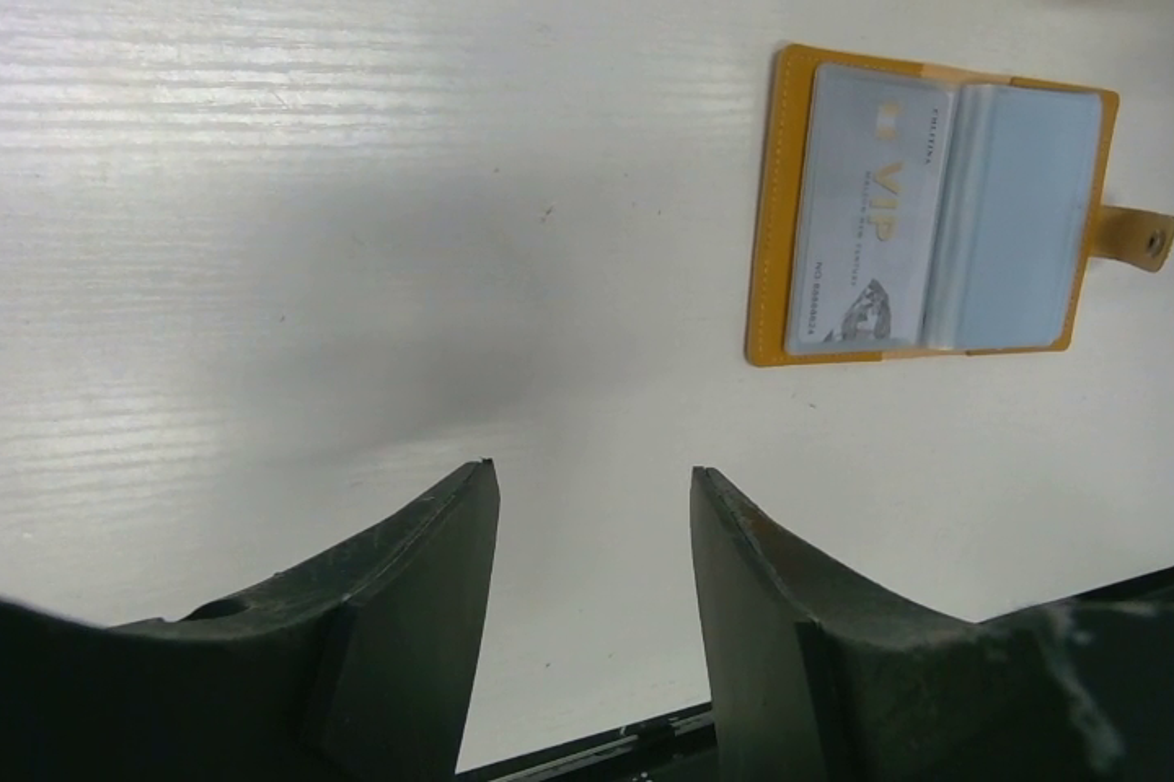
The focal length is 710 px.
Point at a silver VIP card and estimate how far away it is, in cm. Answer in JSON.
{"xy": [879, 113], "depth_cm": 23.3}
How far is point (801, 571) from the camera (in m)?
0.088
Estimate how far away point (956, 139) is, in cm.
24.8
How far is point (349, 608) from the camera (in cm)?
7.3
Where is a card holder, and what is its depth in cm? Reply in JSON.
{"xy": [931, 219], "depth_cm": 25.2}
